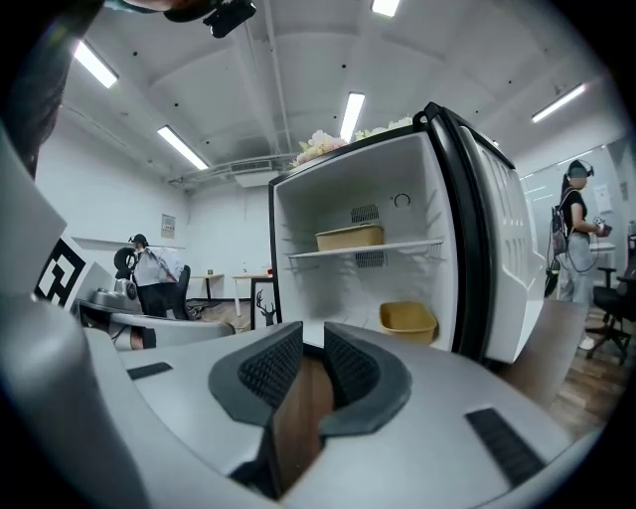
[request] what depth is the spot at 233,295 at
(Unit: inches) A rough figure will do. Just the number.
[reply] 134
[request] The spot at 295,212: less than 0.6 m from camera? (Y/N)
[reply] Y
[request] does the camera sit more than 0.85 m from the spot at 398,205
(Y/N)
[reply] N
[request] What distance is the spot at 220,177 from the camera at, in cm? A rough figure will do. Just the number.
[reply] 356
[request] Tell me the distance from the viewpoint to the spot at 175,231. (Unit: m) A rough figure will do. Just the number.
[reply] 3.03
